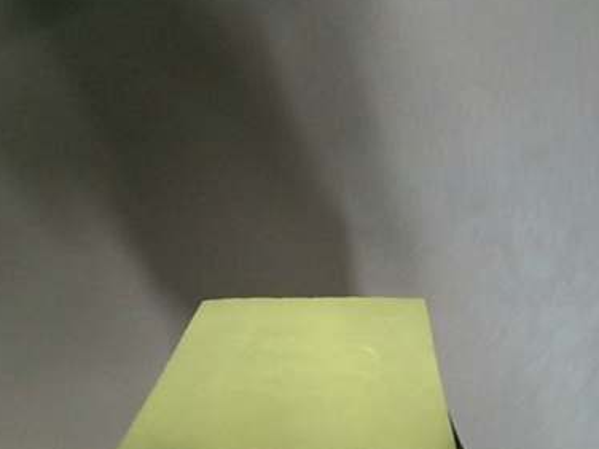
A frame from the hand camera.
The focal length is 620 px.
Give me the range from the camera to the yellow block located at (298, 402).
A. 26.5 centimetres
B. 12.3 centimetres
B
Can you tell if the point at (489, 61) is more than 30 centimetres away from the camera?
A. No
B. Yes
A
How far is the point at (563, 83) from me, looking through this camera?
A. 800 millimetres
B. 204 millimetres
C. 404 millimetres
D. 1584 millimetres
B
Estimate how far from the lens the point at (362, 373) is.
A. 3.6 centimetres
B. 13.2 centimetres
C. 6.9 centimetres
B
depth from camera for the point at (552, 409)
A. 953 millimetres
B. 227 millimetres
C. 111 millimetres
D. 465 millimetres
B
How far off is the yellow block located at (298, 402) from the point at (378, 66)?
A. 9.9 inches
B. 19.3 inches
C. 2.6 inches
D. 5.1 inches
D
